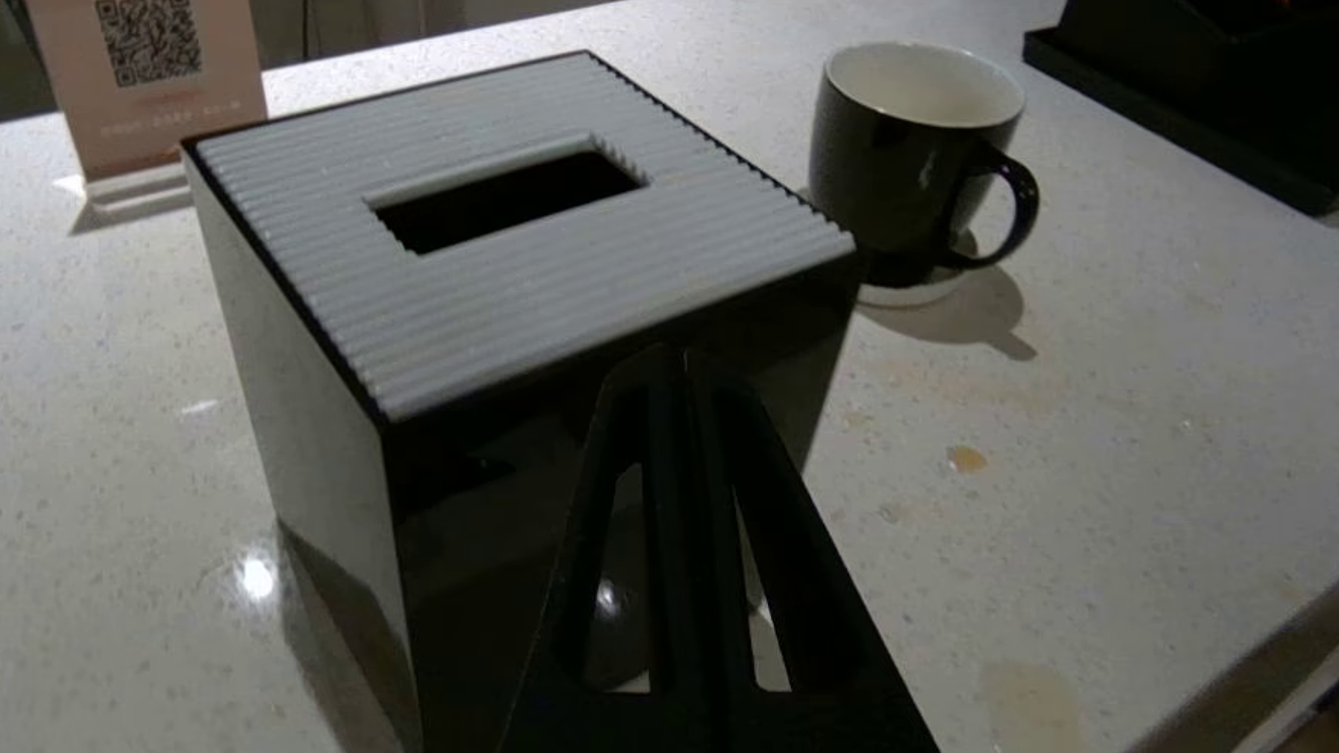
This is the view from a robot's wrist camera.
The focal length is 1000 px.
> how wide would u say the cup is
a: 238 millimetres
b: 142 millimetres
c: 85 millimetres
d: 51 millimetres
c
